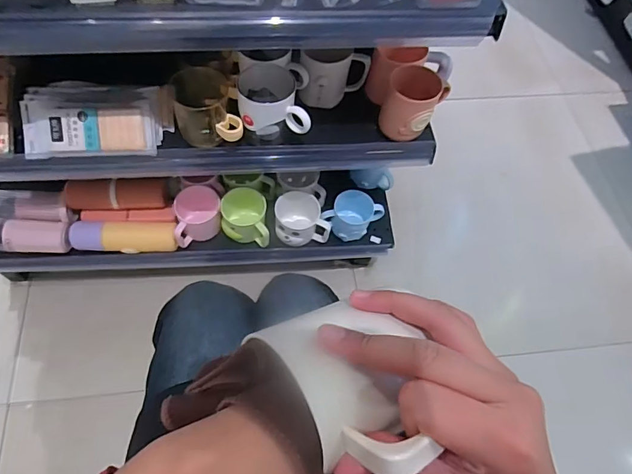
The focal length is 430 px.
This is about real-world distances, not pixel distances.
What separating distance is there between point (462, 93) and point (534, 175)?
1.223 feet

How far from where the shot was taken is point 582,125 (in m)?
1.408

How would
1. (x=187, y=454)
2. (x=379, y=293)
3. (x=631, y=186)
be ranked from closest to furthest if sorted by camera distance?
1. (x=187, y=454)
2. (x=379, y=293)
3. (x=631, y=186)

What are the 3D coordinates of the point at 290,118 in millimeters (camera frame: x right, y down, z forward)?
(-40, -179, 655)

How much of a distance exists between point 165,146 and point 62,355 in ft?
2.007

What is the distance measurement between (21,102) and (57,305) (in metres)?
0.538

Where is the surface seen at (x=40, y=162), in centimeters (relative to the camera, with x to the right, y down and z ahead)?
(-46.3, -12.5, 69.1)

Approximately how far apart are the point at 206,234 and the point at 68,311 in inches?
16.16

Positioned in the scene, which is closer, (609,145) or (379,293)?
(379,293)

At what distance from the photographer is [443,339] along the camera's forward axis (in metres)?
0.226

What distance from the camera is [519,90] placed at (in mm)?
1499

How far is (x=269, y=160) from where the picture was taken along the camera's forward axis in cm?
88.3

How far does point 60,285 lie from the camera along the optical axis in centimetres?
100.5

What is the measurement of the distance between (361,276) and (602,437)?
0.856 metres

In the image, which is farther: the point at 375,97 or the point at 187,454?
the point at 375,97

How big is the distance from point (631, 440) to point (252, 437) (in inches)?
56.14

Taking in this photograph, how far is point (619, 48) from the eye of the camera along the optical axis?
5.210 feet

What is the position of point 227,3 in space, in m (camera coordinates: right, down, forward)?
(-0.100, -0.265, 0.484)

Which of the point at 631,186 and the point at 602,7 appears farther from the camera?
the point at 602,7

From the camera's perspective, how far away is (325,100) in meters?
0.745

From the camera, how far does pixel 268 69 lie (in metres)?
0.638

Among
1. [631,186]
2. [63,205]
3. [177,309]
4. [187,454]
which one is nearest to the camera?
[187,454]

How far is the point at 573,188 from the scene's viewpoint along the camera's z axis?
1.380m
